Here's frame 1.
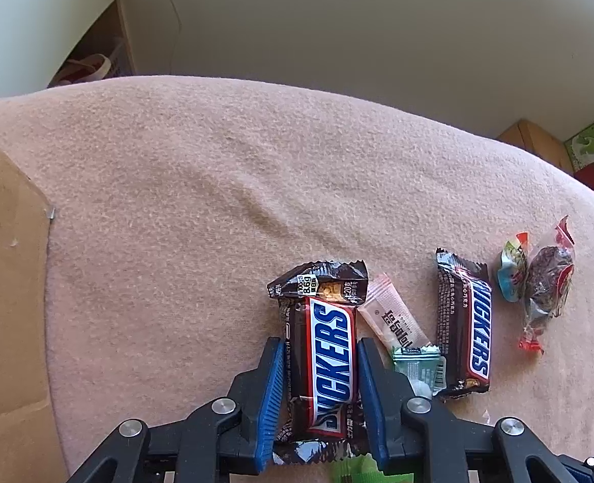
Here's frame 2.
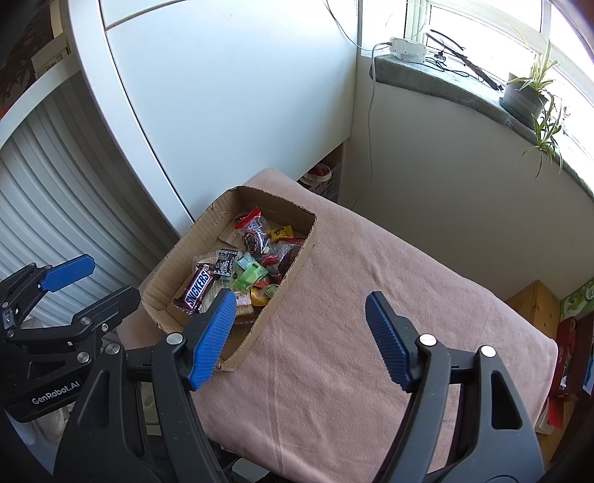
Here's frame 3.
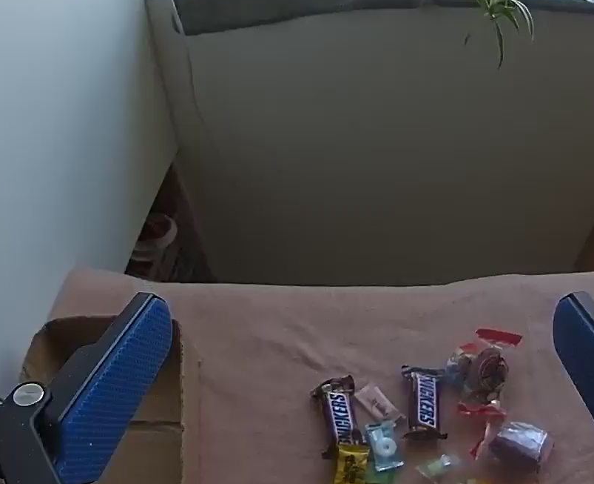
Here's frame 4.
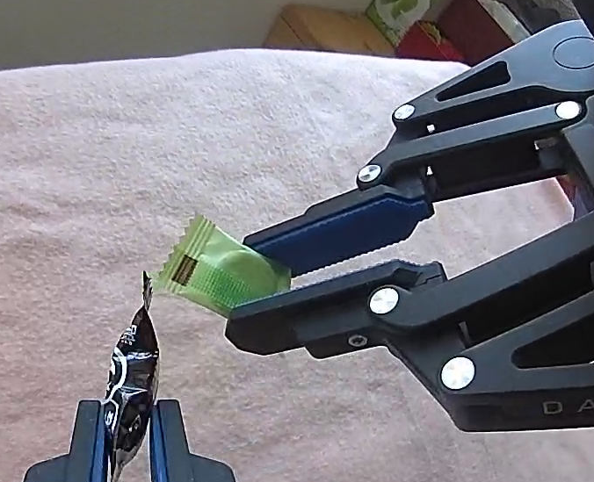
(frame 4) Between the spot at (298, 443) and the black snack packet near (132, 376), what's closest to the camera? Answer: The black snack packet near (132, 376) sits closer.
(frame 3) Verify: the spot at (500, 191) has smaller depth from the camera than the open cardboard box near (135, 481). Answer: Nope
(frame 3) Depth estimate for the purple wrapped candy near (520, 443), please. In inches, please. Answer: I'd say 12.6 in.
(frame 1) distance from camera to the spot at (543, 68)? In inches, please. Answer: The spot at (543, 68) sits about 18.0 in away.
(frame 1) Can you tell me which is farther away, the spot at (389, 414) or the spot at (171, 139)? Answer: The spot at (171, 139), I'd say.
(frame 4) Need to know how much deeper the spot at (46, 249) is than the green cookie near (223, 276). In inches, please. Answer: Close to 2.8 in.
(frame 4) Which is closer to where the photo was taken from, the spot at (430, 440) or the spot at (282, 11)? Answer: It looks like the spot at (430, 440) is nearer.
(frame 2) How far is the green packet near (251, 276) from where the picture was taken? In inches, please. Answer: 11.9 in from the camera.
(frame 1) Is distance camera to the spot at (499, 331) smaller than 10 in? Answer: Yep
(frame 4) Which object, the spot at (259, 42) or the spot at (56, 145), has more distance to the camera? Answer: That's the spot at (259, 42).
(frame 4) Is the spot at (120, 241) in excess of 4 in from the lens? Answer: Yep
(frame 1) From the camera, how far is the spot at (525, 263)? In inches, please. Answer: Depth: 5.8 in.
